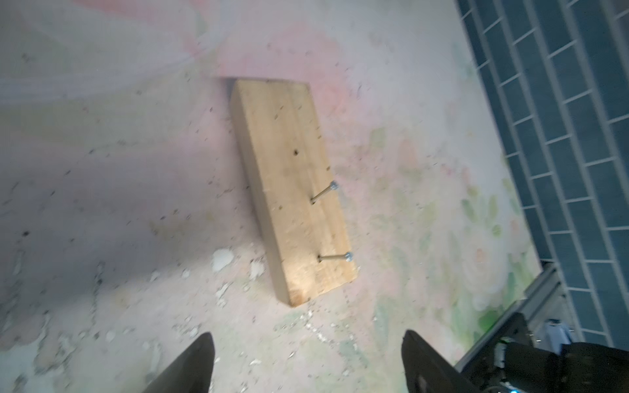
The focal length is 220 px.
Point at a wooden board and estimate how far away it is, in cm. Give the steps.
Position in the image: (274, 113)
Opposite edges: (265, 80), (319, 294)
Apparent size = √((319 - 265)² + (294 - 80)²) = 221 px
Actual size ≈ 20.0 cm
Depth = focal length · actual size / apparent size = 220 · 20.0 / 221 = 19.9 cm
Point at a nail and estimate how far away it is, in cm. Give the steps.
Position in the image: (333, 186)
Opposite edges: (312, 204), (337, 183)
Apparent size = √((337 - 312)² + (204 - 183)²) = 33 px
Actual size ≈ 3.1 cm
Depth = focal length · actual size / apparent size = 220 · 3.1 / 33 = 20.7 cm
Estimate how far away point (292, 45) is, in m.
0.284
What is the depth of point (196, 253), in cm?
20.1
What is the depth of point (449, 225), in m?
0.370
